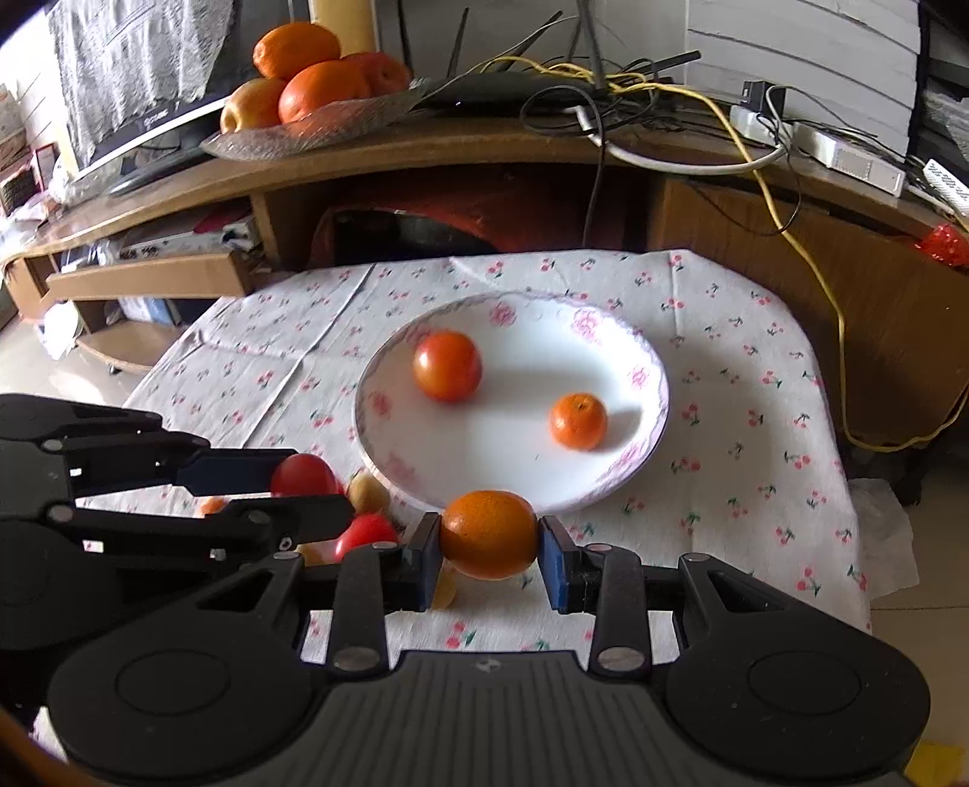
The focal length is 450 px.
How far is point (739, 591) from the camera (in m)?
0.073
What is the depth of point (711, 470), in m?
0.236
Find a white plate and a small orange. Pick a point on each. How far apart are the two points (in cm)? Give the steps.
White plate: pixel (543, 348), depth ≈ 30.5 cm
Small orange: pixel (576, 419), depth ≈ 23.7 cm
Gap across the image ≈ 4.9 cm
Depth gap = 30.5 − 23.7 = 6.8 cm
Distance = √(gap across the image² + depth gap²) = √(4.9² + 6.8²) = 8.4 cm
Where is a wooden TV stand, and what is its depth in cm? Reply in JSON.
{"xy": [846, 241], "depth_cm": 27.6}
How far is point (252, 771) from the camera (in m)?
0.033
